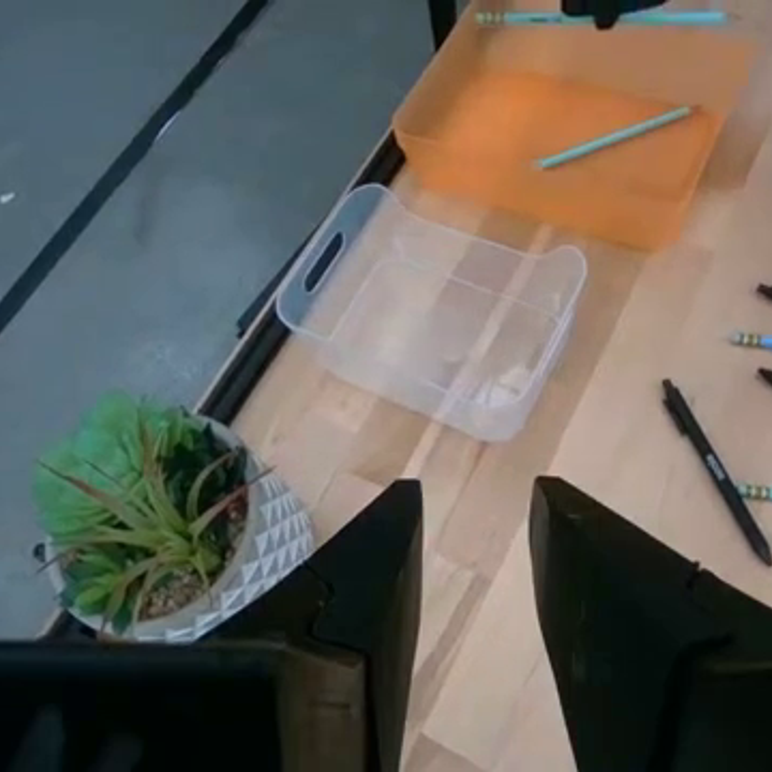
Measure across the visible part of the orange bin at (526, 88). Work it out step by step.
True size ~ 26.0 cm
Edge pixels: (430, 68), (711, 148)
Apparent size = sqrt((711 - 430)**2 + (148 - 68)**2) = 292 px
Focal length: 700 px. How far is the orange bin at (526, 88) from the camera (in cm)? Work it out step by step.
Depth = focal length * true size / apparent size = 700 * 26.0 / 292 = 62.3 cm
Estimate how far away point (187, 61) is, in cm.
207.9
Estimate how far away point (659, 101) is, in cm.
63.9
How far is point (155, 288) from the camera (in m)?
1.715
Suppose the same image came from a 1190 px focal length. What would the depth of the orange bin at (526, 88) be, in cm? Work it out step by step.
Depth = focal length * true size / apparent size = 1190 * 26.0 / 292 = 106.0 cm
